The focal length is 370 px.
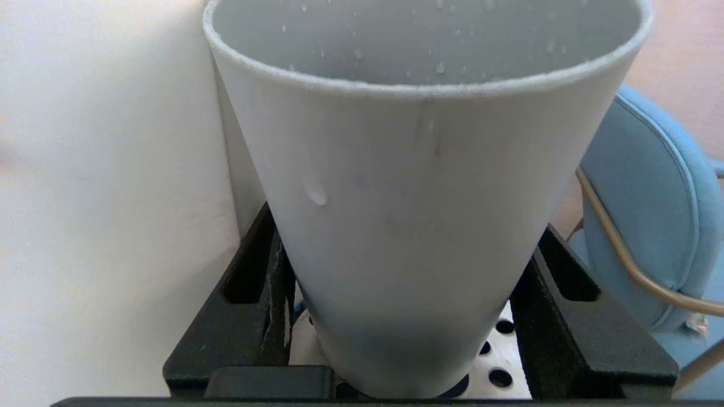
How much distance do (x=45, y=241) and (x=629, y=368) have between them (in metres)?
0.116

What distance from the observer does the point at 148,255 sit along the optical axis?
86 millimetres

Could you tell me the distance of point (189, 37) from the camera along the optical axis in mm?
74

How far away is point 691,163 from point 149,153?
60.0cm

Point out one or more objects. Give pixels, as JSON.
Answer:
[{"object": "cup", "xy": [404, 198]}]

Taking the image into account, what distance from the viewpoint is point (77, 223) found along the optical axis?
7.5 centimetres

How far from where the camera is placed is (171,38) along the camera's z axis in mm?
71

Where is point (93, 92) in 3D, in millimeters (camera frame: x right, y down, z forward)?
(-49, -21, 67)

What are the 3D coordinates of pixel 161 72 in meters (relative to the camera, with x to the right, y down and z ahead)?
(-0.040, -0.027, 0.072)

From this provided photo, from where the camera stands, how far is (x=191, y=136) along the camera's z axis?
81 millimetres

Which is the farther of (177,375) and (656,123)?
(656,123)

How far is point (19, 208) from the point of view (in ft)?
0.227

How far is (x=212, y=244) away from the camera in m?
0.096

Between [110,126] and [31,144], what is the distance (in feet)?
0.041

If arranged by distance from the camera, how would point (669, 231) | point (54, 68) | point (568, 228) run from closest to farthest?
point (54, 68), point (669, 231), point (568, 228)

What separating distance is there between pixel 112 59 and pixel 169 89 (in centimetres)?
1.1

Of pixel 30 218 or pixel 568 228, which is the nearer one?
pixel 30 218

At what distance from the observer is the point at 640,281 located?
538 millimetres
